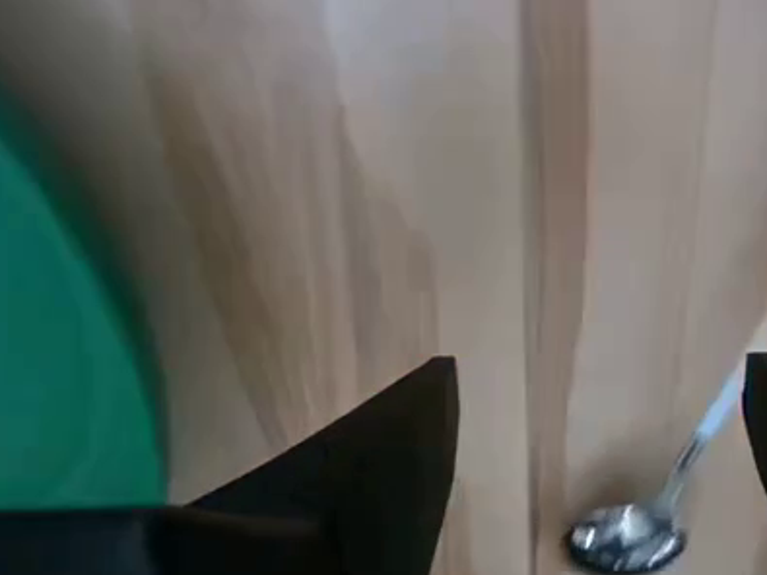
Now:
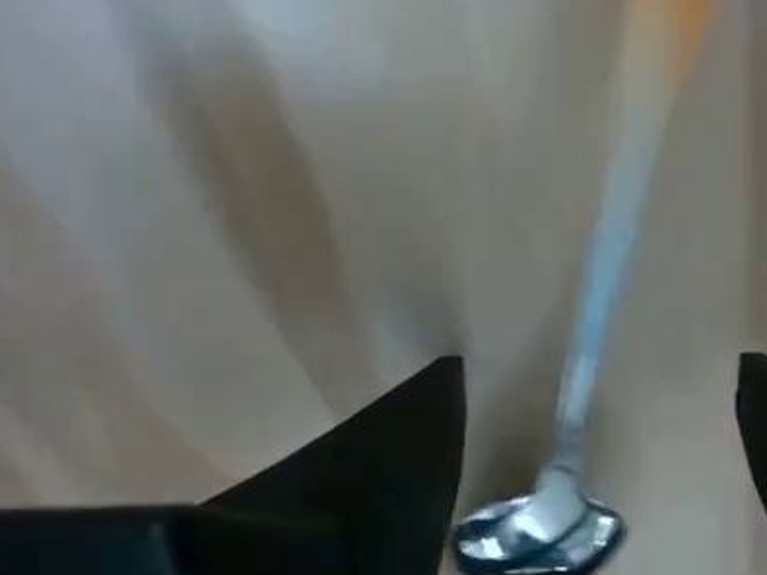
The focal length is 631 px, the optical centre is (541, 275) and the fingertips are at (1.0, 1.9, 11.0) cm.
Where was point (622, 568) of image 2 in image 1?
[673, 572]
